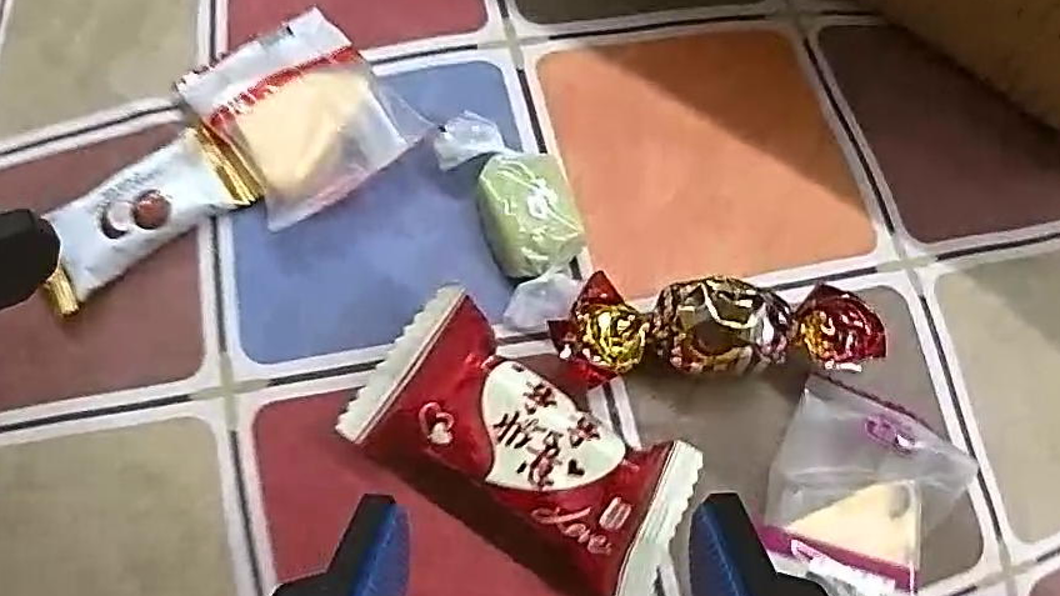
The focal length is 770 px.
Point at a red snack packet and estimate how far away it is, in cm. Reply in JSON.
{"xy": [444, 400], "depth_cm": 13.3}
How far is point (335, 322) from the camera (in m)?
0.155
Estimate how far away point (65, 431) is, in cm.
14.3
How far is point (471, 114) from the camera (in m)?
0.166
